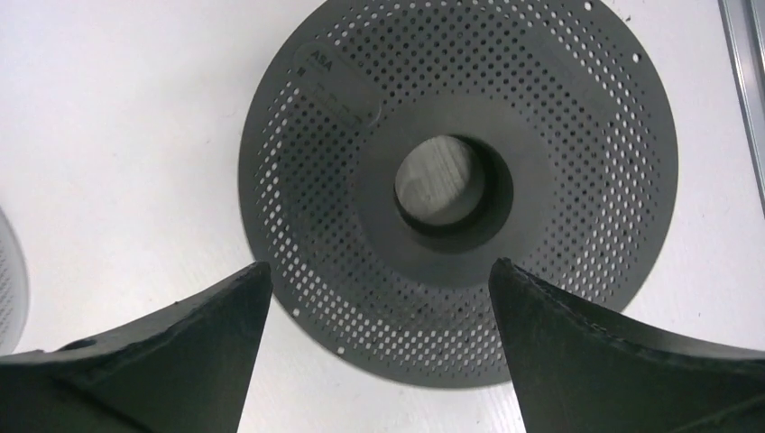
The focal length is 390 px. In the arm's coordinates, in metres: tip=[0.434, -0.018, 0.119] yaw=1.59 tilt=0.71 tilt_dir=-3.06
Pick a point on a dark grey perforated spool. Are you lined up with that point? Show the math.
Dark grey perforated spool: pixel (519, 76)
Where the gripper would land if lowered straight down: (384, 245)
Error right in the image ≈ 0.057 m
Error up in the image ≈ 0.075 m
Image right, in the arm's axes = (cos(yaw), sin(yaw)) = (cos(1.59), sin(1.59)) = (-0.019, 1.000)
Image up, in the arm's axes = (-sin(yaw), cos(yaw)) = (-1.000, -0.019)
Move = error right · image right + error up · image up = 0.057 · (-0.019, 1.000) + 0.075 · (-1.000, -0.019) = (-0.076, 0.056) m
New position = tip + move = (0.434, -0.018) + (-0.076, 0.056) = (0.358, 0.038) m
Length of the move = √((-0.076)² + 0.056²) = 0.094 m
Lined up (within 0.02 m)? 0.094 ≥ 0.02, so no
